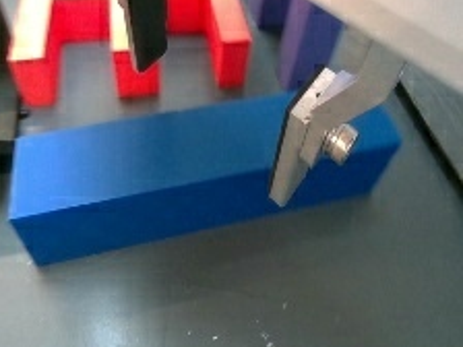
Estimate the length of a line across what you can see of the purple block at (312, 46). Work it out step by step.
Physical size ≈ 3.4 cm
Edge pixels: (282, 38), (332, 52)
Apparent size = sqrt((332 - 282)^2 + (52 - 38)^2) = 52 px
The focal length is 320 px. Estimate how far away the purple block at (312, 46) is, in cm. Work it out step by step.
Distance = focal length * physical size / apparent size = 320 * 3.4 / 52 = 20.9 cm
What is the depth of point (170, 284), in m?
0.169
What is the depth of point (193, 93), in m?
0.233
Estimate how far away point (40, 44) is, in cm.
20.5
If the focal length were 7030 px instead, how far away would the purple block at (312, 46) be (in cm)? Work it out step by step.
Distance = focal length * physical size / apparent size = 7030 * 3.4 / 52 = 459.7 cm
